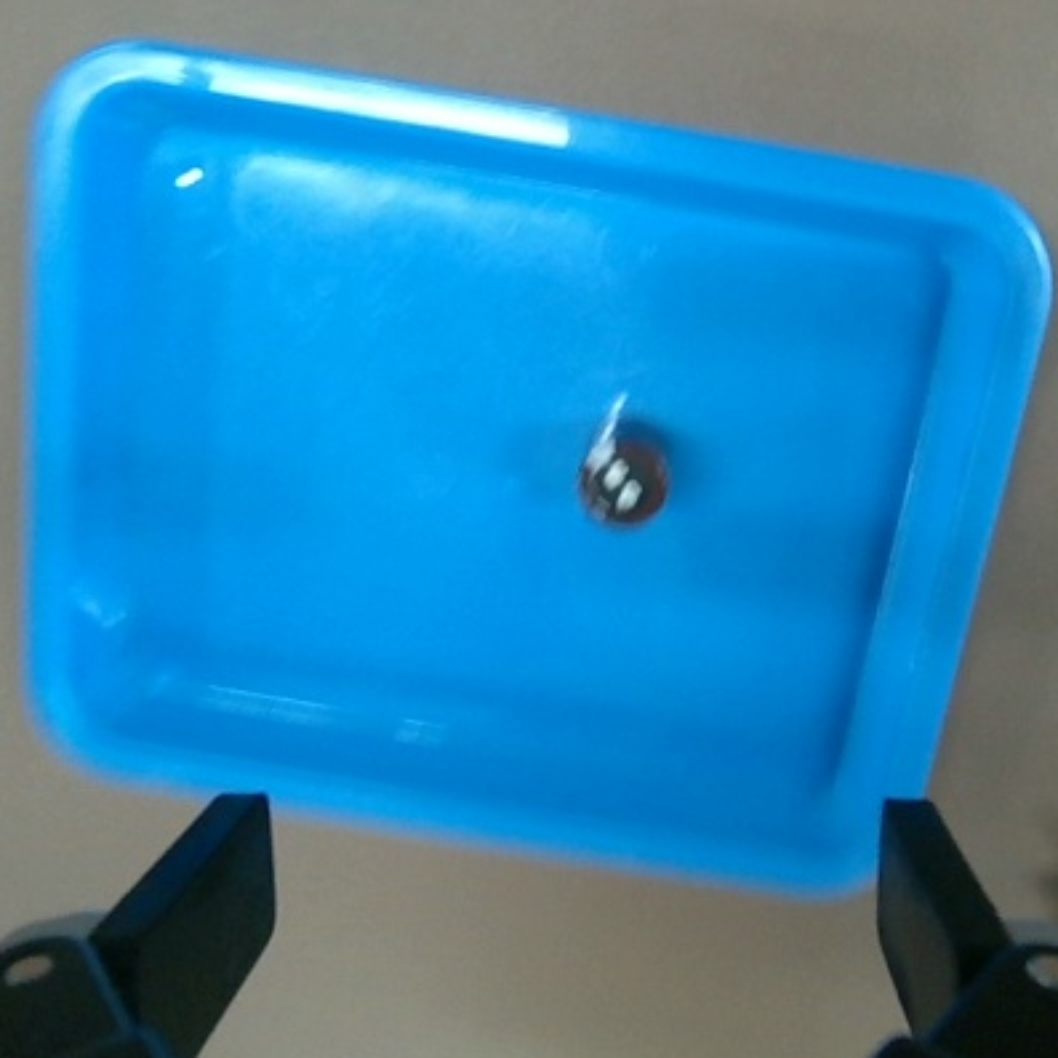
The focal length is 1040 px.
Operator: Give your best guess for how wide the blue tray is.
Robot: 33.4 cm
